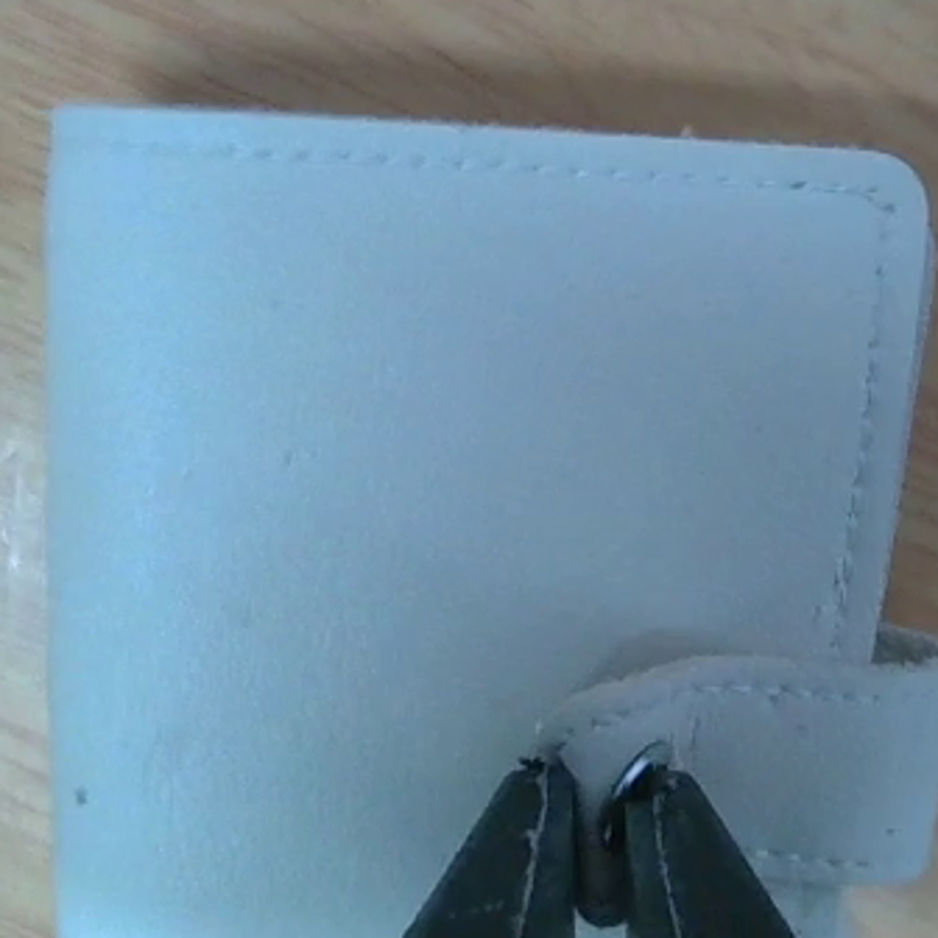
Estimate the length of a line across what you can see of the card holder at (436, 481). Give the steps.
Physical span ≈ 7.4 cm
Edge pixels: (50, 613), (880, 606)
Span in the image = sqrt((880 - 50)^2 + (613 - 606)^2) = 830 px
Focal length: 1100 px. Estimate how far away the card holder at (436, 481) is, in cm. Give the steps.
Depth = focal length * physical span / span in the image = 1100 * 7.4 / 830 = 9.8 cm
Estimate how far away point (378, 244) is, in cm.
9.0
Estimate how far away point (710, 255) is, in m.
0.091
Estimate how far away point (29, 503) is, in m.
0.111
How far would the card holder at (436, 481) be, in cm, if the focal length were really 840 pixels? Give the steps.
Depth = focal length * physical span / span in the image = 840 * 7.4 / 830 = 7.5 cm
